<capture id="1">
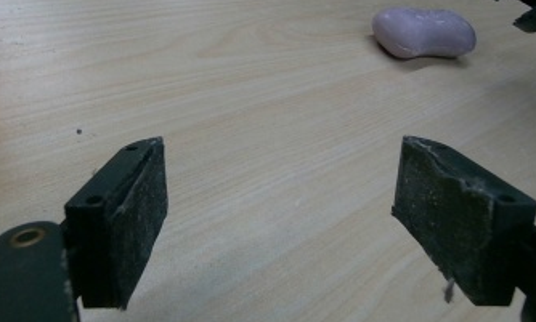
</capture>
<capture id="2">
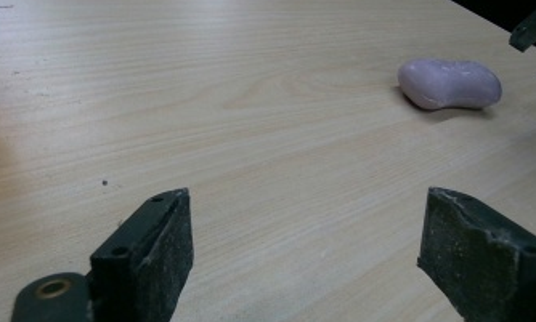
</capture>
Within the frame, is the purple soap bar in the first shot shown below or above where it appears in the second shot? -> above
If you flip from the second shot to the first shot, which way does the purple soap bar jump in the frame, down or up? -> up
